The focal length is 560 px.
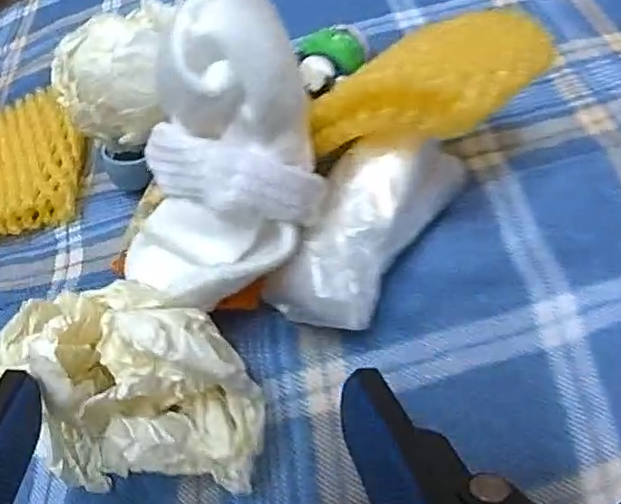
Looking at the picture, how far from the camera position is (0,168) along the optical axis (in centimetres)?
20.0

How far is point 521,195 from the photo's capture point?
16.7 cm

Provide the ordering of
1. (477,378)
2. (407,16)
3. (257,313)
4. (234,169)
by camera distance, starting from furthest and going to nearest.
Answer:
(407,16), (257,313), (477,378), (234,169)

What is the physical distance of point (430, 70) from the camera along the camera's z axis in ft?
0.404

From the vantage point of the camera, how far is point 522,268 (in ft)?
0.505

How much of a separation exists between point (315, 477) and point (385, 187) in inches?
2.96

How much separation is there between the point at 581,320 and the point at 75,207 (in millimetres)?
174

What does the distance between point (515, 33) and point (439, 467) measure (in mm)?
105

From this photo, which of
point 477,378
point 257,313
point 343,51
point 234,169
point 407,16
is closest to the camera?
point 234,169

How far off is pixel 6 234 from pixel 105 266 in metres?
0.055

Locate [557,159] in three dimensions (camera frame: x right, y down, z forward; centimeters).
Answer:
(8.4, -2.9, 17.2)

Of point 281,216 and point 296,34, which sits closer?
point 281,216

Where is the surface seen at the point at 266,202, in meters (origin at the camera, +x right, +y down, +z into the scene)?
(-0.009, -0.011, 0.122)

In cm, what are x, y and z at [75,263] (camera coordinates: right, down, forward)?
(-8.2, 0.5, 18.4)

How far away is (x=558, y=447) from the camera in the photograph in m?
0.125

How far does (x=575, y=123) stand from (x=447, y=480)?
144 millimetres

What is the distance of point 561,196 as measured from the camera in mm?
164

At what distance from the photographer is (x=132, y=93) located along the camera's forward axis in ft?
0.494

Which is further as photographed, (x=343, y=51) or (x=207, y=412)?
(x=343, y=51)

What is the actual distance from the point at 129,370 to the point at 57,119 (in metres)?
0.139

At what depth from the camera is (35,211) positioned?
187mm

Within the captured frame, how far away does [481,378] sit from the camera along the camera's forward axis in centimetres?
14.0

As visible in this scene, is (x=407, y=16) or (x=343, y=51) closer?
(x=343, y=51)
